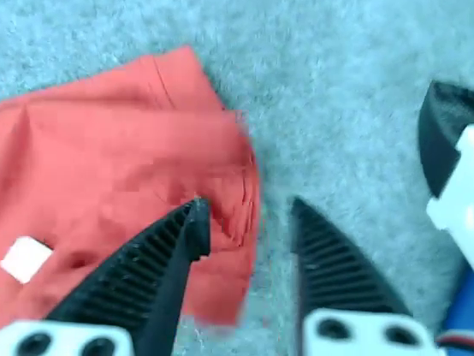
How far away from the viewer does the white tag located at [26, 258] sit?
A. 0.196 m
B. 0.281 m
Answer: A
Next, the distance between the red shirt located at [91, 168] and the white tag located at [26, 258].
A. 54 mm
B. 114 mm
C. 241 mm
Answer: A
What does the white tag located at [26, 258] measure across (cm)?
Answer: 1.8 cm.
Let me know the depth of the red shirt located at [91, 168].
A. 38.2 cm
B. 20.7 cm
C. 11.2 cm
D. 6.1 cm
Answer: B
